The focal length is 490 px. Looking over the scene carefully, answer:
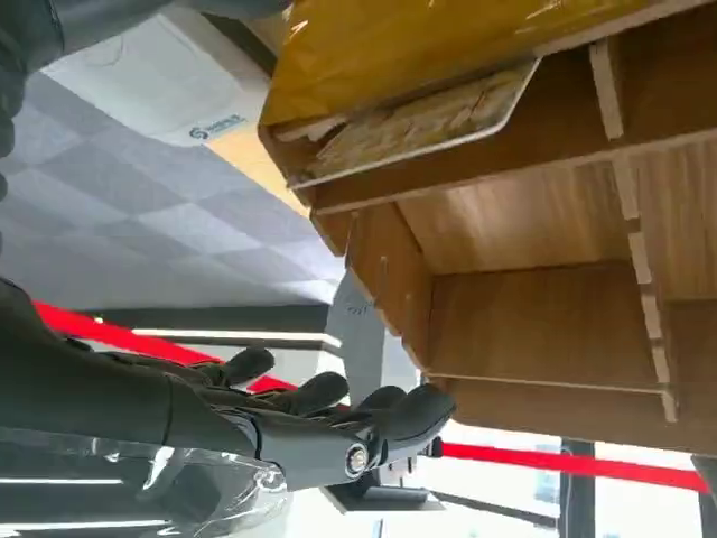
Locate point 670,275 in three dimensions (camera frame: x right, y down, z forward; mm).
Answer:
(126, 3, 203)

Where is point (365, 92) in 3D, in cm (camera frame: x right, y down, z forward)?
(0.2, -5.1, 14.1)

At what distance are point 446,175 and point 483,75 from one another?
3.4 centimetres

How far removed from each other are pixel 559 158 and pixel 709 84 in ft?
0.114

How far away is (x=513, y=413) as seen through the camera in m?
0.230

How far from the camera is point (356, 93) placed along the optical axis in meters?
0.143

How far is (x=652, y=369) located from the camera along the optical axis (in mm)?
183

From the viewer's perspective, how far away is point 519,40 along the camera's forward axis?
11.5 centimetres

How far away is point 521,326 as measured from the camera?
0.218 metres

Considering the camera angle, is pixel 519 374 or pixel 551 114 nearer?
pixel 551 114

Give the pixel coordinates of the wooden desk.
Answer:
(568, 224)

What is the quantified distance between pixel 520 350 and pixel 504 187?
70mm

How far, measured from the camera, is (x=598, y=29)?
106 millimetres

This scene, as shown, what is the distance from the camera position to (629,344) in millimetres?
192

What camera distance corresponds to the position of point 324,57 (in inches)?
6.16

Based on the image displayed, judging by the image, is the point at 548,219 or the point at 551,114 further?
the point at 548,219

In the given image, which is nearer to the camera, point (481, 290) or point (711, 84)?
point (711, 84)

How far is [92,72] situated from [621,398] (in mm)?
261
